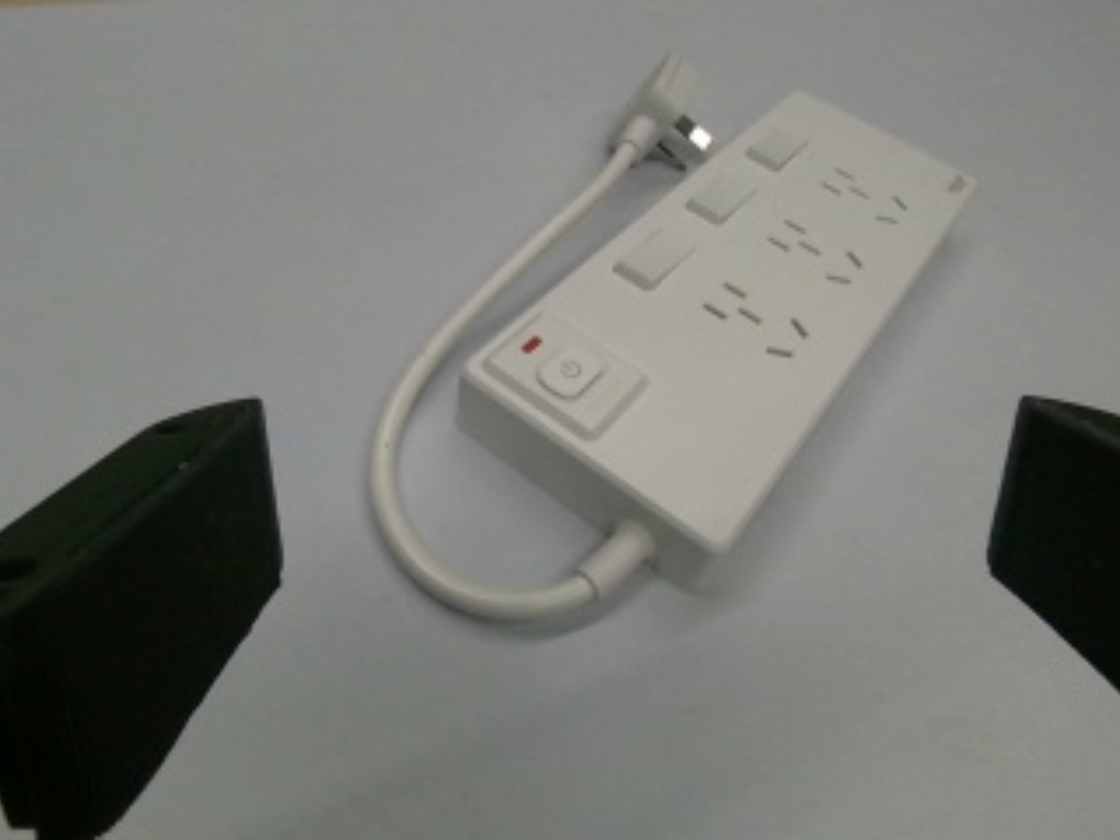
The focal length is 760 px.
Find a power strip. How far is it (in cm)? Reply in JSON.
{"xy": [652, 386], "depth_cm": 21.3}
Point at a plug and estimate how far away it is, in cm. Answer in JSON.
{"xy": [659, 131], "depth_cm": 29.6}
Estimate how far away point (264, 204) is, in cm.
26.7
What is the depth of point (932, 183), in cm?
29.3
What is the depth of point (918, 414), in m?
0.250
